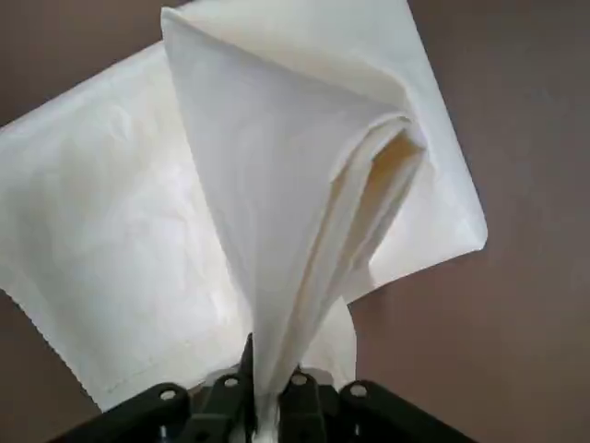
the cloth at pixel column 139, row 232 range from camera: 10.5 in
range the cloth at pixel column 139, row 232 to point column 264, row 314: 6.9 in
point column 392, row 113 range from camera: 6.3 in
